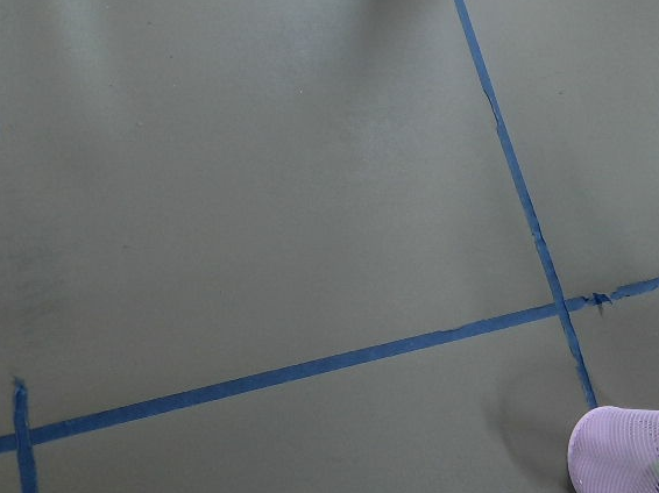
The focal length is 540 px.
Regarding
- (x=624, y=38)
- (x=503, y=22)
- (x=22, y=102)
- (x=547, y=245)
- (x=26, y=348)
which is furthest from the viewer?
(x=624, y=38)

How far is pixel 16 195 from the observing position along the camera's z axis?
14.32 inches

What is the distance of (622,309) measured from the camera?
1.512ft

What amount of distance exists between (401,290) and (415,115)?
0.492ft

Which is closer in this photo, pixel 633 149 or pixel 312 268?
pixel 312 268

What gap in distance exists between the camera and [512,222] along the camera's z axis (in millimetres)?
455

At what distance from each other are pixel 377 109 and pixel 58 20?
0.256 m

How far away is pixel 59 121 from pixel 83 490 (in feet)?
0.820

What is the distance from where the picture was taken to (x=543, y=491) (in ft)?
1.335

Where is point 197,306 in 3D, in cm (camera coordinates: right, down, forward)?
(-9.2, 4.2, 37.6)

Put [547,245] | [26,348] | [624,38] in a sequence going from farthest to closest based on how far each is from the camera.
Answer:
1. [624,38]
2. [547,245]
3. [26,348]

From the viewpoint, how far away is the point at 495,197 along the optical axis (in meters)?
0.456

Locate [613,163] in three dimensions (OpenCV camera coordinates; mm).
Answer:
(256, -75, 496)

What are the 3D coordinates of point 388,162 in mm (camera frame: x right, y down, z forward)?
(48, -68, 439)

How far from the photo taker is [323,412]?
0.381 metres

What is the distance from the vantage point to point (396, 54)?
46.6 centimetres

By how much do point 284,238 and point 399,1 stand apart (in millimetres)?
245

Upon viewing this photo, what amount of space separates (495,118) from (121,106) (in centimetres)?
30.9

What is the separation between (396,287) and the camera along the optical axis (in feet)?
1.365

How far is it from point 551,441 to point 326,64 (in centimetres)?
34.6

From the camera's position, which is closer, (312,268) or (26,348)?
(26,348)

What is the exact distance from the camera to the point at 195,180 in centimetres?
39.7

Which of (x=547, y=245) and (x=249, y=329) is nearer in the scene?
(x=249, y=329)
